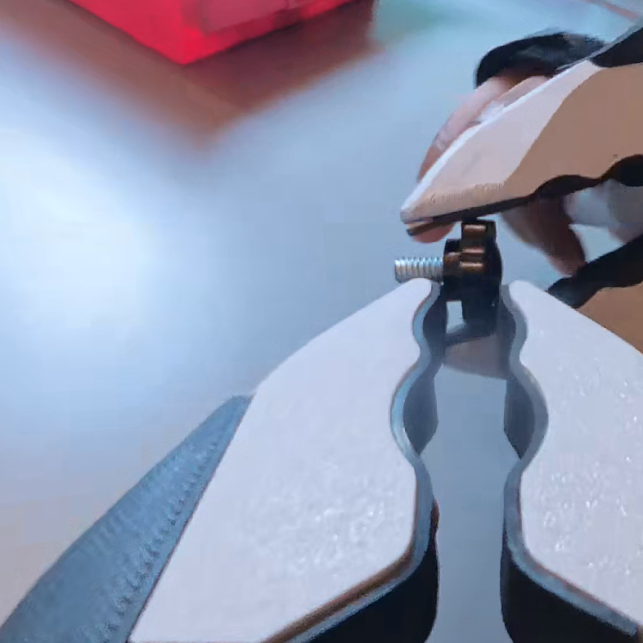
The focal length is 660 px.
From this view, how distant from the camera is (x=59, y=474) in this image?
20.5 cm

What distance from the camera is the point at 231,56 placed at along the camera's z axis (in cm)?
37.4

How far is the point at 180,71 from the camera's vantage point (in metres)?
0.356

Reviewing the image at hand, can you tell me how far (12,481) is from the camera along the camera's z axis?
7.97 inches
